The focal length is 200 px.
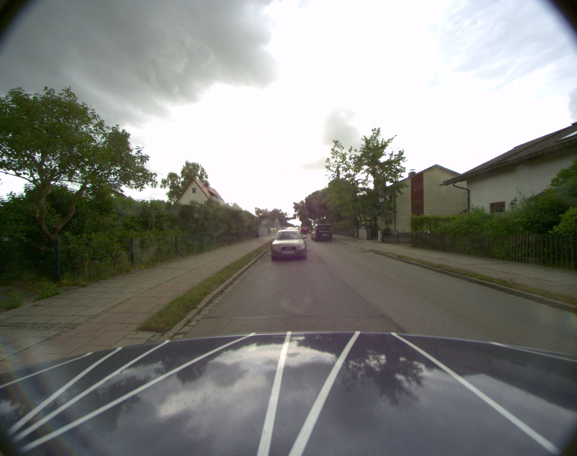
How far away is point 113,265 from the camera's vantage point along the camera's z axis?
623cm

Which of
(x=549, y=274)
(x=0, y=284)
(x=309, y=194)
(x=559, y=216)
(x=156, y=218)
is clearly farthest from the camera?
(x=309, y=194)

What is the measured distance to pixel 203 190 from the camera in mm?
32849

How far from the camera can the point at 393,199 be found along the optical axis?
25439 millimetres

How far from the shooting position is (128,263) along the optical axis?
676 cm

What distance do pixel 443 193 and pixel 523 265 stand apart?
21.1m

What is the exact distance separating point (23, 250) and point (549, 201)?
16802 mm

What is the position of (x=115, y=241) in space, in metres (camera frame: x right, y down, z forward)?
(-5.96, 0.37, 6.95)

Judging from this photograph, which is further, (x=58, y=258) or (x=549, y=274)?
(x=549, y=274)

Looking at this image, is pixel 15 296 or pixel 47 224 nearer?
pixel 15 296

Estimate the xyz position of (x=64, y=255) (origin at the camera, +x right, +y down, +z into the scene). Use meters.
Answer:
(-5.88, 0.67, 5.29)

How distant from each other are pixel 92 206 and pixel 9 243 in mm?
2228

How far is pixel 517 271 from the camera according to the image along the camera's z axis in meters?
6.53

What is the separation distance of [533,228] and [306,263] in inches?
325

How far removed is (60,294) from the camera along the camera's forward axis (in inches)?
173

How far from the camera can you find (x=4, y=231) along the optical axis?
496cm

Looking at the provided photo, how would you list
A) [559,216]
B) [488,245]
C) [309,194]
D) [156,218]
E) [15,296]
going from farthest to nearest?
[309,194] > [156,218] > [488,245] > [559,216] > [15,296]

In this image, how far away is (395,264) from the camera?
870 cm

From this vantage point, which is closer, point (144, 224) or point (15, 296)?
point (15, 296)

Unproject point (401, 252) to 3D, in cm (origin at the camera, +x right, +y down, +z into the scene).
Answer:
(662, 130, 1195)

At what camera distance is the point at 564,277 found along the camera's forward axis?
18.7ft

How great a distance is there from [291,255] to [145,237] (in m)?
5.98

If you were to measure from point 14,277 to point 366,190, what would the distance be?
85.1ft
